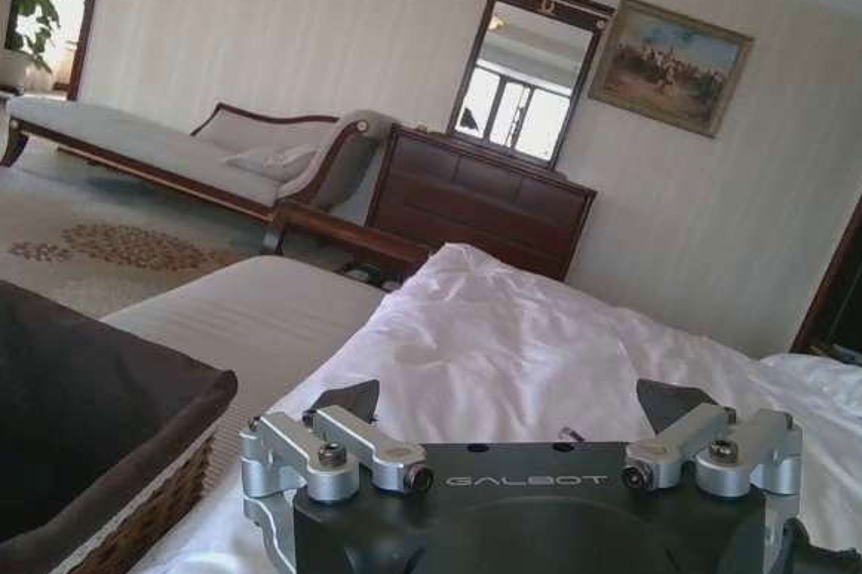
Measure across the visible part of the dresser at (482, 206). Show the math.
Actual span ≈ 110.2 cm
Edges: (380, 171), (578, 239)
Span in pixels = √((578 - 380)² + (239 - 171)²) = 209 px
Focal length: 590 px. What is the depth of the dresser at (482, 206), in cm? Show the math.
Depth = focal length × actual span / span in pixels = 590 × 110.2 / 209 = 311.1 cm
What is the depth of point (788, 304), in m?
3.505
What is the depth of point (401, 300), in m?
1.041
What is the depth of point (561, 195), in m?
3.048
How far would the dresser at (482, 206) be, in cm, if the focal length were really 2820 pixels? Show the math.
Depth = focal length × actual span / span in pixels = 2820 × 110.2 / 209 = 1486.9 cm
